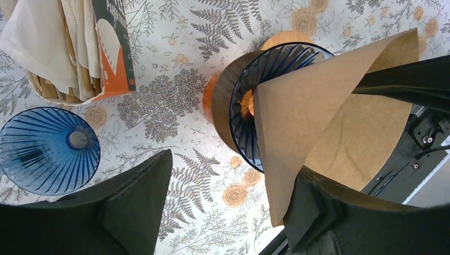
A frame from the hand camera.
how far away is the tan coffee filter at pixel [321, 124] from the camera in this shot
approx. 10.1 cm
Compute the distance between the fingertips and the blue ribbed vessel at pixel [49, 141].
approx. 25.3 cm
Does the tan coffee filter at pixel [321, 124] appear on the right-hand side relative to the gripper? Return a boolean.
true
